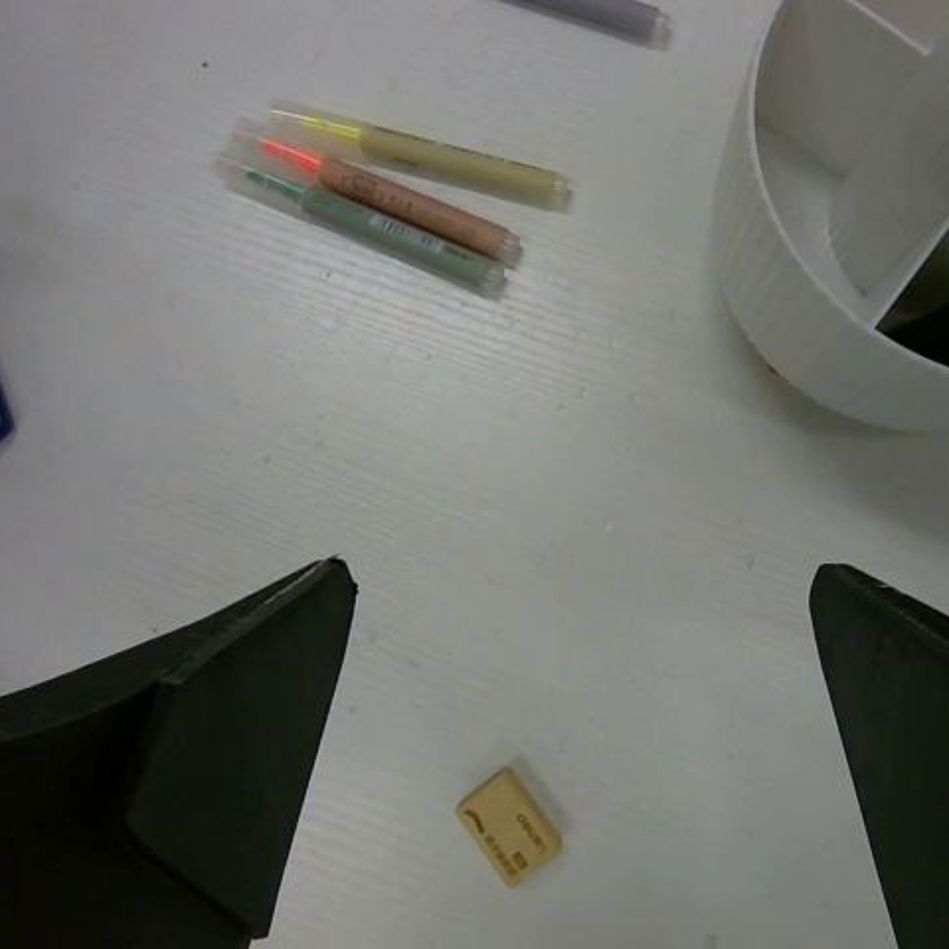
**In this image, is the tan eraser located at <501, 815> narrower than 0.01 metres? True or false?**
False.

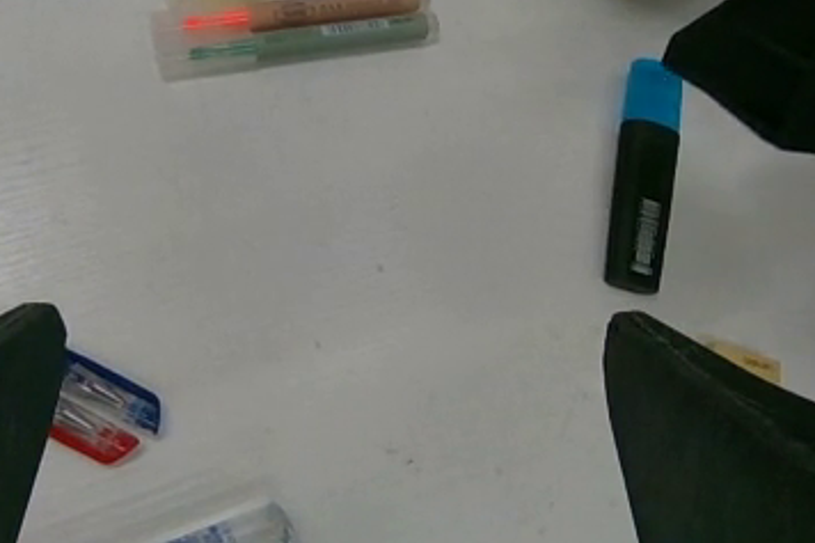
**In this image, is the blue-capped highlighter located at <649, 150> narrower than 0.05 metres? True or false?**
True.

